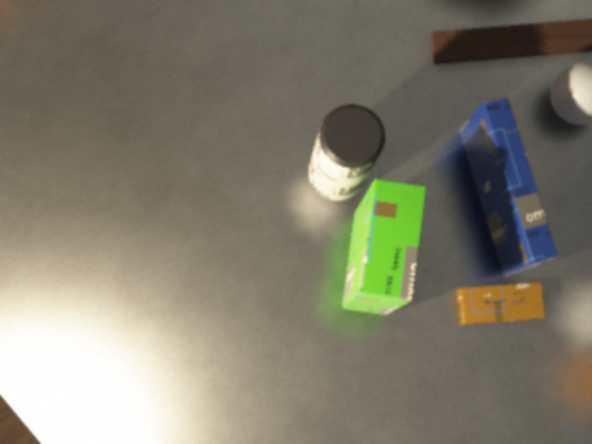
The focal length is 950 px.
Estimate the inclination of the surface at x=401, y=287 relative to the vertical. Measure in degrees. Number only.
89
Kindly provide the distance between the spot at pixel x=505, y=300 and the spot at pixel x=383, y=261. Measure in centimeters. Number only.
18
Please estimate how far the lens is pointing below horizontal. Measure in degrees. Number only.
79
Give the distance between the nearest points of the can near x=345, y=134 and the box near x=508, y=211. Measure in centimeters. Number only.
10
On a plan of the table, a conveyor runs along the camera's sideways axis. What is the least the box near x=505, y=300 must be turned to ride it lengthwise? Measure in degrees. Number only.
5
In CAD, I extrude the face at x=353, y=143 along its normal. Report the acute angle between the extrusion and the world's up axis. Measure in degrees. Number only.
0
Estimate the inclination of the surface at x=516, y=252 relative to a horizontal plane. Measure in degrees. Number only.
90
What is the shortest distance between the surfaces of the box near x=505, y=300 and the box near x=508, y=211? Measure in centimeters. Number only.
1
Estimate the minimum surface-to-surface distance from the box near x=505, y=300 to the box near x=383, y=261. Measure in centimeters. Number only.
6
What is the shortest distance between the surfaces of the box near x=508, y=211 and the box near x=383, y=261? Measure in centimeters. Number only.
8
